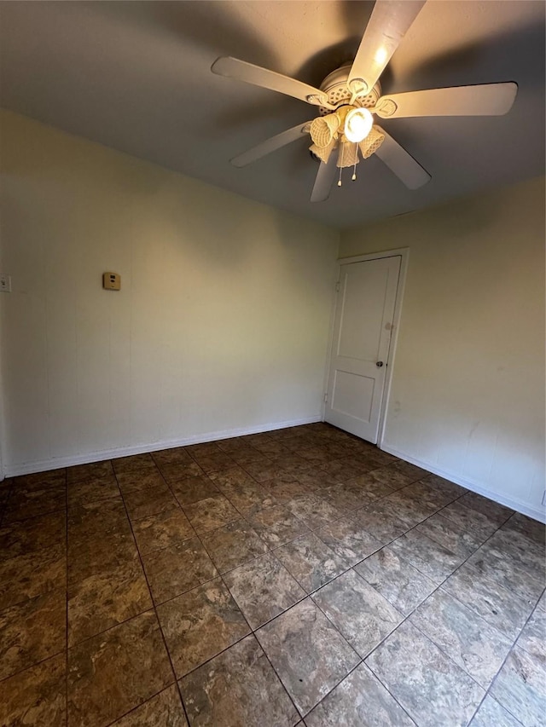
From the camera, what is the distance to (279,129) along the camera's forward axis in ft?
5.81

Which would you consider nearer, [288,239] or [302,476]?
[302,476]

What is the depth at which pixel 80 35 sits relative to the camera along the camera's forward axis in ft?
4.18

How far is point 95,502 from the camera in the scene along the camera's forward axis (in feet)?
6.33

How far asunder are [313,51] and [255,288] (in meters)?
1.89

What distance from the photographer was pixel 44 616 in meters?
1.20

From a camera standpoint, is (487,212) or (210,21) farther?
(487,212)

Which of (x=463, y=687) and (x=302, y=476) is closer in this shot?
(x=463, y=687)

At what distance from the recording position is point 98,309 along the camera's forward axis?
2.27 meters

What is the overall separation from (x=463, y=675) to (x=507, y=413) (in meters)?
1.75

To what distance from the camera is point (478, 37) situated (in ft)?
3.76

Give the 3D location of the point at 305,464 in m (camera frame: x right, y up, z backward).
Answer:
(0.30, -0.93, -2.66)

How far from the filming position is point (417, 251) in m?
2.75

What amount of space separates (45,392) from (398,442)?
3155mm

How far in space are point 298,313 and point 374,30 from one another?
2.53 metres

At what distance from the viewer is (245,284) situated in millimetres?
2943

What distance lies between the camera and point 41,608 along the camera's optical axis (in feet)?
4.04

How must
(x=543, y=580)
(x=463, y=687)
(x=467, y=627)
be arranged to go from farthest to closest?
(x=543, y=580)
(x=467, y=627)
(x=463, y=687)

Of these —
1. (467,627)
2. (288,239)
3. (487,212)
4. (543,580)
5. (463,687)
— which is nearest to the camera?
(463,687)

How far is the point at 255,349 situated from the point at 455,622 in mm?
2483

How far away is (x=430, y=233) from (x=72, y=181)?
2.94 meters

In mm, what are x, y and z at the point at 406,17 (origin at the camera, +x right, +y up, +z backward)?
(394, 1021, -853)

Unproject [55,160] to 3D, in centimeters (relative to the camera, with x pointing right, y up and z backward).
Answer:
(-150, 140, -200)
